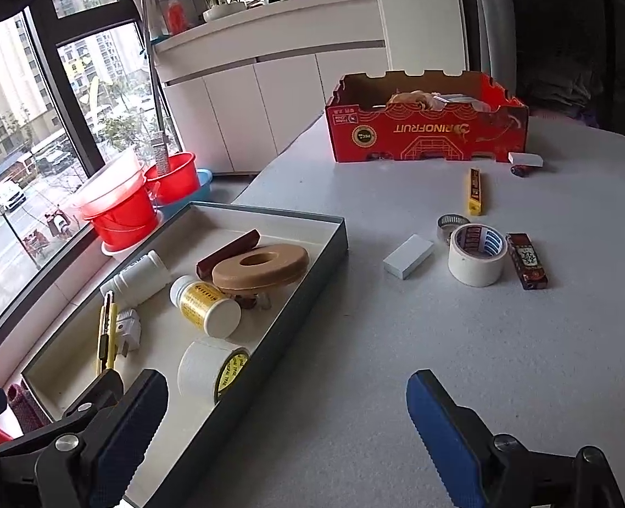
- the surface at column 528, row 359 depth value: 20.4 cm
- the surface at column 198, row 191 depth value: 155.8 cm
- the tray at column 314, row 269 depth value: 27.2 cm
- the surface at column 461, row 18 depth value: 77.6 cm
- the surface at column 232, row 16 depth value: 112.1 cm
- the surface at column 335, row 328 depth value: 26.1 cm
